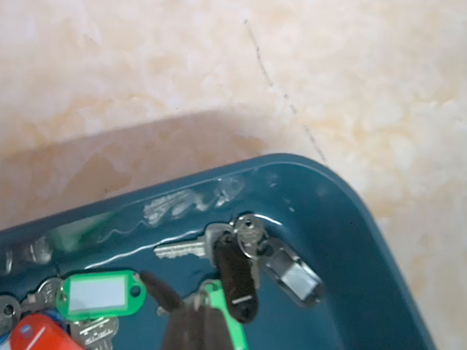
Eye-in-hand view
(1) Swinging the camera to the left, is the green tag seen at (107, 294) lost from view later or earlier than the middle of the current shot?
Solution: Later.
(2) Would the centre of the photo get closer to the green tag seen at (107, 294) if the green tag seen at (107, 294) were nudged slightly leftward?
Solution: No.
